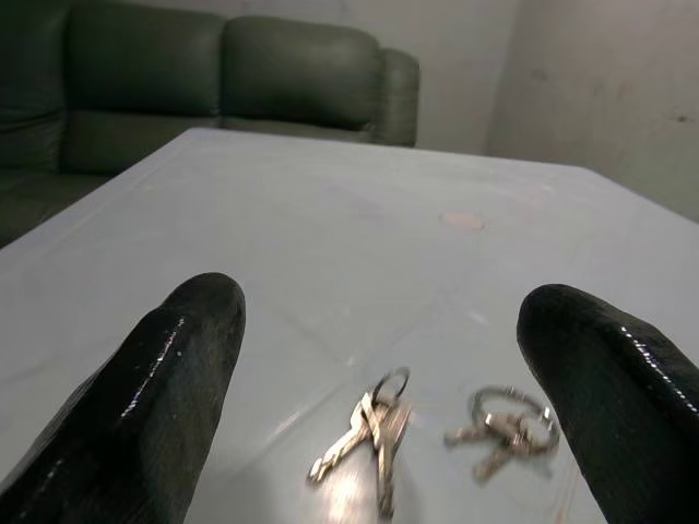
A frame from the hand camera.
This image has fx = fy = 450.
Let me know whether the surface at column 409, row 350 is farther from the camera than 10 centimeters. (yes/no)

Yes

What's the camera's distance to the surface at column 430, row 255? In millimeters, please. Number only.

396

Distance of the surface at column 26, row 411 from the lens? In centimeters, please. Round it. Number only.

19

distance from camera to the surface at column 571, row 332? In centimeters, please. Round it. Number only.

8

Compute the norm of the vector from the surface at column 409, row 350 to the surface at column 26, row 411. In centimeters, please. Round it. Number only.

19

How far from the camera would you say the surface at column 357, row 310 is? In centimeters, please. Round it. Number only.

30

